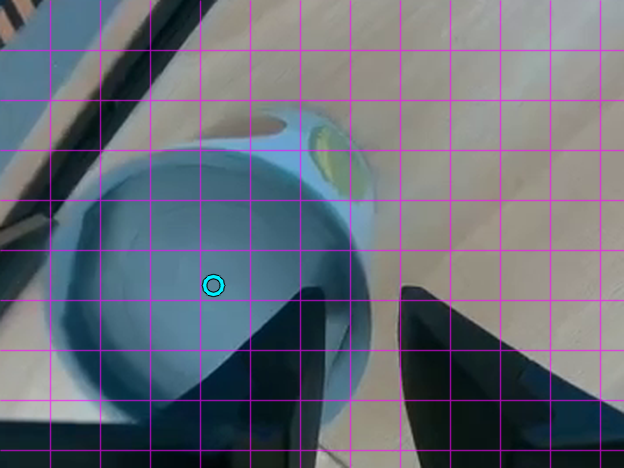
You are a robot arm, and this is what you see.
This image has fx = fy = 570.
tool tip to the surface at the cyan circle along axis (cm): 1
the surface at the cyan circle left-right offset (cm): left 3
